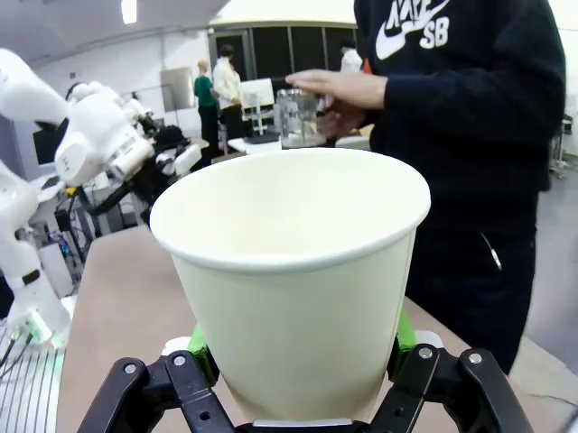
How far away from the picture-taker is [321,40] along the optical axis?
20.843 feet

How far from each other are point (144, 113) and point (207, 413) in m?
2.44

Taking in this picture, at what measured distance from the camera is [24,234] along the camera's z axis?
171.4cm

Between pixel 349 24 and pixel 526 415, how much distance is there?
787.6 centimetres

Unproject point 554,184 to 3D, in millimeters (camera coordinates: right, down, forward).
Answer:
(3573, -531, 3372)

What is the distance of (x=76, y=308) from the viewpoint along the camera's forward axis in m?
0.58

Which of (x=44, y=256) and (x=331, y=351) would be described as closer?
(x=331, y=351)

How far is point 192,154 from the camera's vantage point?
54.5 cm

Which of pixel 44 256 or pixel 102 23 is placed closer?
pixel 44 256

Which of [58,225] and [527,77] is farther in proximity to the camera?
[58,225]

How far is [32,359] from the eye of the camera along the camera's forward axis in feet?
2.00

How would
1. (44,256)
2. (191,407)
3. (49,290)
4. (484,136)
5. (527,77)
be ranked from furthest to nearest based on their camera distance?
(44,256)
(49,290)
(484,136)
(527,77)
(191,407)

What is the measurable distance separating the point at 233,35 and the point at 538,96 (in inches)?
260.18

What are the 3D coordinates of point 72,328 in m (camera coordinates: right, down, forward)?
(-0.423, 0.205, 0.525)

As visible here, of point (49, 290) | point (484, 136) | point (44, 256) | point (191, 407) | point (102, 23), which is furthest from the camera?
point (102, 23)

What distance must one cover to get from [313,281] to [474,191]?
44.9cm

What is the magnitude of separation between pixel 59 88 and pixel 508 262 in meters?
6.79

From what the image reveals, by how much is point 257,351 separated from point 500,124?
1.347 ft

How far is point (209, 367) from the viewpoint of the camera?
0.11 metres

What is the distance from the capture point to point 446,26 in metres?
0.37

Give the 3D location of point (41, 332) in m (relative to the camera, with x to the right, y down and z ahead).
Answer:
(-0.647, 0.283, 0.654)

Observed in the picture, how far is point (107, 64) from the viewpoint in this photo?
16.318 feet

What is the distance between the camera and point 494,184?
1.329 ft
